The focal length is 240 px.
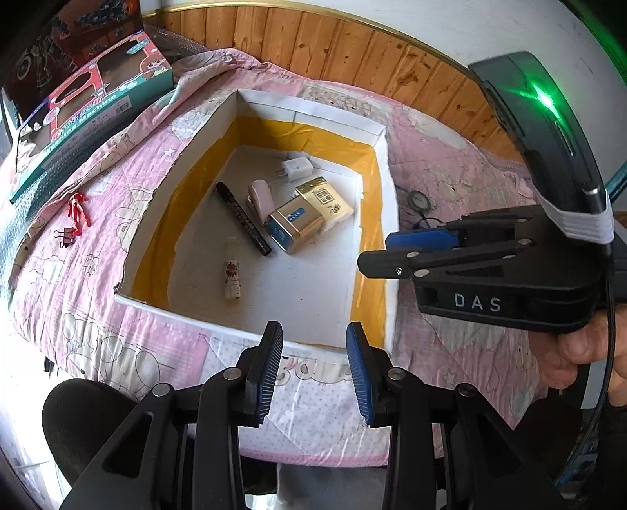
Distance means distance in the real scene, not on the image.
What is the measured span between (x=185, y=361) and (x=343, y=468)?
0.239 m

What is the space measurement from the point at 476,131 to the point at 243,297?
807 mm

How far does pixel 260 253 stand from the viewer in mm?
310

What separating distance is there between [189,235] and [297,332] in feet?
0.615

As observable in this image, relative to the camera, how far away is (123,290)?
14.9 cm

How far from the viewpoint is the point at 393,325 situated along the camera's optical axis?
7.32 inches

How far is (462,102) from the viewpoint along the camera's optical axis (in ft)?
1.575

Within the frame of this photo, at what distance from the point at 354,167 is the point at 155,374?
420mm

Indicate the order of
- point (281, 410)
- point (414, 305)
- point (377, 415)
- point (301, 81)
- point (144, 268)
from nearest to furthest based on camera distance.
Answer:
point (377, 415), point (144, 268), point (281, 410), point (414, 305), point (301, 81)

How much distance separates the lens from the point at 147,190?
12.05 inches

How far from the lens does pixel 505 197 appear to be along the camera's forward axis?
21.71 inches

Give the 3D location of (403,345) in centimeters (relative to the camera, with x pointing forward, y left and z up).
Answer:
(30.4, -12.5, -11.1)

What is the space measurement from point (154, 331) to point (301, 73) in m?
0.710

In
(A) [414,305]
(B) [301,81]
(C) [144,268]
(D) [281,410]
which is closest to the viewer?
(C) [144,268]

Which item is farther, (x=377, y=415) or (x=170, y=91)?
(x=170, y=91)

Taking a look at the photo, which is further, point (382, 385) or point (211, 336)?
point (211, 336)

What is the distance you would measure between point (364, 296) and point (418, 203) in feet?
0.838

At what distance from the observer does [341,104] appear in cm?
50.8

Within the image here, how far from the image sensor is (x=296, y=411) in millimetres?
244

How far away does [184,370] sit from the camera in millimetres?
233

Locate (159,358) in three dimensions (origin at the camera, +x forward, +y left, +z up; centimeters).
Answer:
(22.9, 18.3, -11.1)

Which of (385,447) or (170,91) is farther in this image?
(170,91)

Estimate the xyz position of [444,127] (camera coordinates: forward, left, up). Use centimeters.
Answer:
(55.7, -39.1, 41.1)
